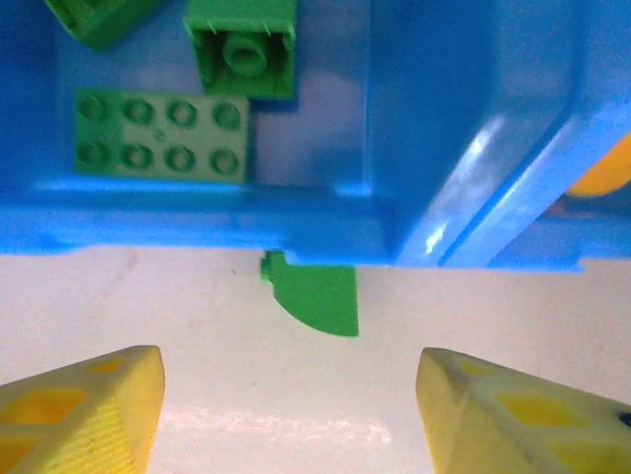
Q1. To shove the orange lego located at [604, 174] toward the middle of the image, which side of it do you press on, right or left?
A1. right

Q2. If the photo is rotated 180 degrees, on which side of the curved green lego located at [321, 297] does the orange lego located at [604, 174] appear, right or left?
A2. left

